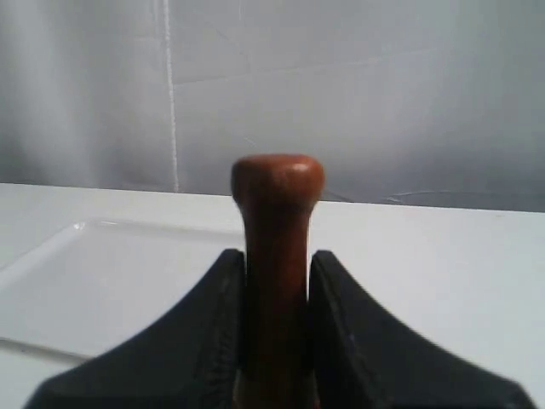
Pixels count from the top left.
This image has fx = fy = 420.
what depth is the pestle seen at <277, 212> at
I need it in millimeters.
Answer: 106
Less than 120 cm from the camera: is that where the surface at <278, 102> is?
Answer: yes
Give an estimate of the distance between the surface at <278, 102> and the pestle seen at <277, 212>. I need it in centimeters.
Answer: 54.6
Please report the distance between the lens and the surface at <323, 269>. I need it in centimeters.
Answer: 10.7
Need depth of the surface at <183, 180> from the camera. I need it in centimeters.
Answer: 72.0
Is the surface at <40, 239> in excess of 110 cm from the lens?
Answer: no
